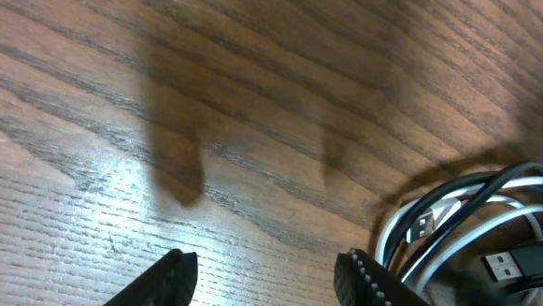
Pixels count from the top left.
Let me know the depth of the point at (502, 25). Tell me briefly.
Close to 0.116 metres.
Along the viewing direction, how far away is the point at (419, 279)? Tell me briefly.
0.139 metres.
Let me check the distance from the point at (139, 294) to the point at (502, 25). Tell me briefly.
Just about 0.150 metres.
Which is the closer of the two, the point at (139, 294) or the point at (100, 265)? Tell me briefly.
Pretty sure it's the point at (139, 294).
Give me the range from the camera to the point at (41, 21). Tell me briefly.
The point at (41, 21) sits about 0.087 metres away.
